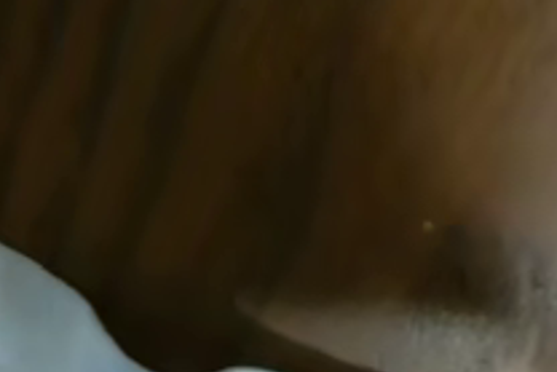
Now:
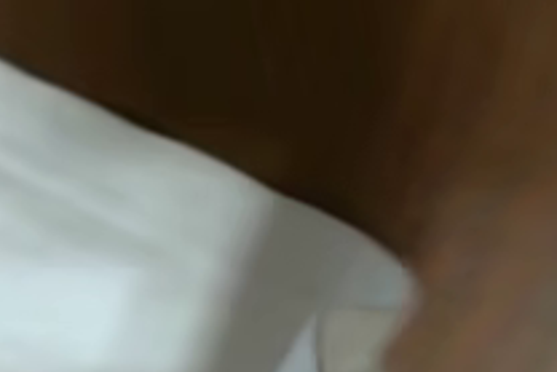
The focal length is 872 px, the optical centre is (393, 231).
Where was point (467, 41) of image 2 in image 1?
out of view
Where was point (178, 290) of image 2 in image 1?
out of view
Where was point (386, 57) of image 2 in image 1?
out of view
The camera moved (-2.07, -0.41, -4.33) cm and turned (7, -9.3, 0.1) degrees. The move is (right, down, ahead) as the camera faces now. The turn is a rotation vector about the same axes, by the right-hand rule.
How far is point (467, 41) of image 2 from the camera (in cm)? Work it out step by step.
In image 1: out of view, so can't triangulate
Estimated depth ~ 14.4 cm
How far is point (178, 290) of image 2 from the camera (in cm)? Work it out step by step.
In image 1: out of view, so can't triangulate
Estimated depth ~ 16.5 cm
